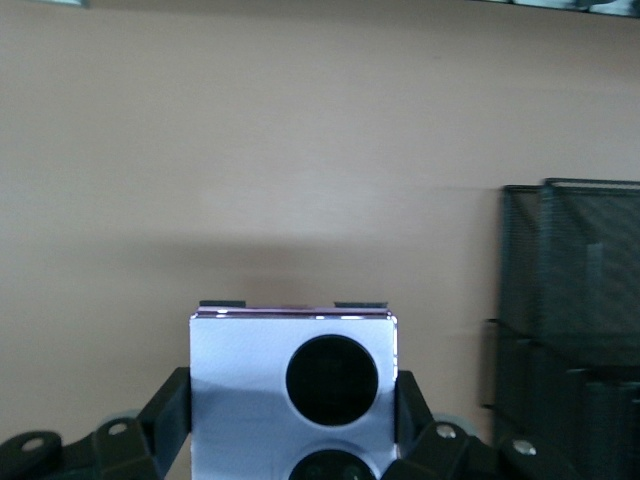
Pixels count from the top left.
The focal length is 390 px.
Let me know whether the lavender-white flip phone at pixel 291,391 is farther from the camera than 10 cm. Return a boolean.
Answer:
true
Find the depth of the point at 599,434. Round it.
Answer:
26 cm
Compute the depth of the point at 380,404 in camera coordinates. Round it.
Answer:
14 cm
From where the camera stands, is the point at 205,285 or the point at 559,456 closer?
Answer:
the point at 559,456
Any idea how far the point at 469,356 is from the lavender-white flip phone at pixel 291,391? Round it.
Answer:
31 cm
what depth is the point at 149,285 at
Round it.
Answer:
36 cm
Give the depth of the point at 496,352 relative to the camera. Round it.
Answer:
39 cm
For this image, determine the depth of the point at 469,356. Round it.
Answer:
39 cm
